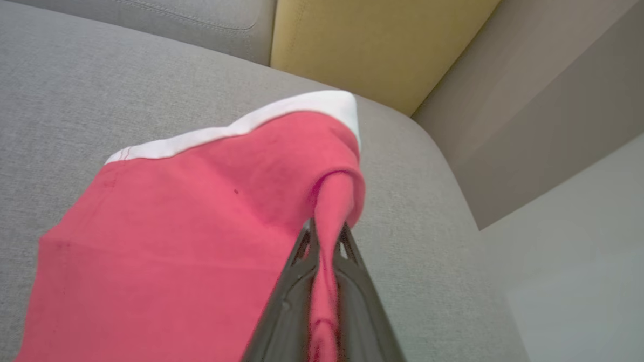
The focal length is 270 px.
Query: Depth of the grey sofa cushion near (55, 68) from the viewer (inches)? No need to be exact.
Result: 10 inches.
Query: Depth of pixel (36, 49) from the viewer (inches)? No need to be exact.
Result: 10 inches.
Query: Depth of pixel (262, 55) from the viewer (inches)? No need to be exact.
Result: 19 inches.
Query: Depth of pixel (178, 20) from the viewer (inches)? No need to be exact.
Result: 17 inches.
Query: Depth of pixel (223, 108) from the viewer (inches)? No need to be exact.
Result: 12 inches.
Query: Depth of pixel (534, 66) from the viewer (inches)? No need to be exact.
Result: 13 inches.
